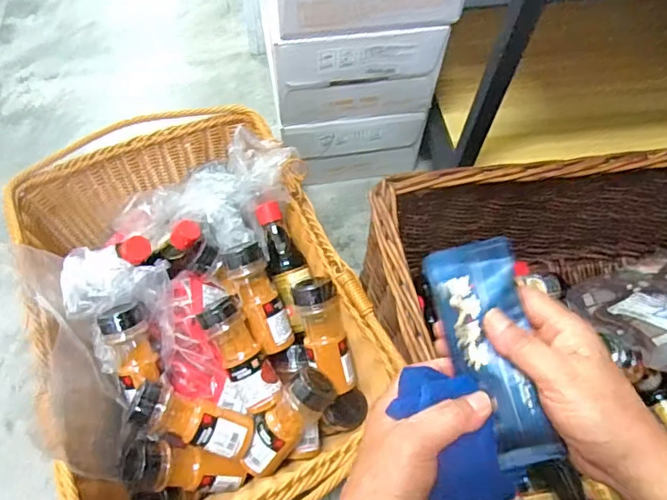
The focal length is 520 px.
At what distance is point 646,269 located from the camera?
30.64 inches

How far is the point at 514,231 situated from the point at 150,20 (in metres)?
0.910

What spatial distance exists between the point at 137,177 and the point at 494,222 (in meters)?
0.502

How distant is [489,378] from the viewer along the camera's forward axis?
13.38 inches

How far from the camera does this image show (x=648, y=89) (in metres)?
0.987

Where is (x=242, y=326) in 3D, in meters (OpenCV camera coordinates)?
(-0.102, 0.085, 0.571)

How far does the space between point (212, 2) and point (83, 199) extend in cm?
70.1

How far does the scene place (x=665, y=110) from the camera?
1.000 m

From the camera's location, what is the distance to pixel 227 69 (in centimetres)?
111.7

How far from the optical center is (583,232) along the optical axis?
803mm

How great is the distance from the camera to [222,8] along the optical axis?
116.3cm

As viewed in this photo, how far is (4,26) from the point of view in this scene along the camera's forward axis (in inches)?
43.73

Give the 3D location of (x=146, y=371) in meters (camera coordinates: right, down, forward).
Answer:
(-0.205, 0.134, 0.554)

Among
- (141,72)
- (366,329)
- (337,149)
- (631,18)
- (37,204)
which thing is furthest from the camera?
(141,72)

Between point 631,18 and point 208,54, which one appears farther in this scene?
point 208,54

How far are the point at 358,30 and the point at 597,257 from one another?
50.7 centimetres

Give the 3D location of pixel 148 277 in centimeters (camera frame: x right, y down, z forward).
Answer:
(-20.1, 3.0, 54.6)

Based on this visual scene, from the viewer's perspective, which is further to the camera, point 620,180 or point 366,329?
point 620,180

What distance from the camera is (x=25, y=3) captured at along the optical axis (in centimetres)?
114.6

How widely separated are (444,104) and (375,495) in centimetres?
71.3

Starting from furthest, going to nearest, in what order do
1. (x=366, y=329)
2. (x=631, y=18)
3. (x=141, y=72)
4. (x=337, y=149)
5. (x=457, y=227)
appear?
(x=141, y=72)
(x=631, y=18)
(x=337, y=149)
(x=457, y=227)
(x=366, y=329)

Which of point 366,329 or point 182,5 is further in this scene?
point 182,5

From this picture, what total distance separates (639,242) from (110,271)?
773 millimetres
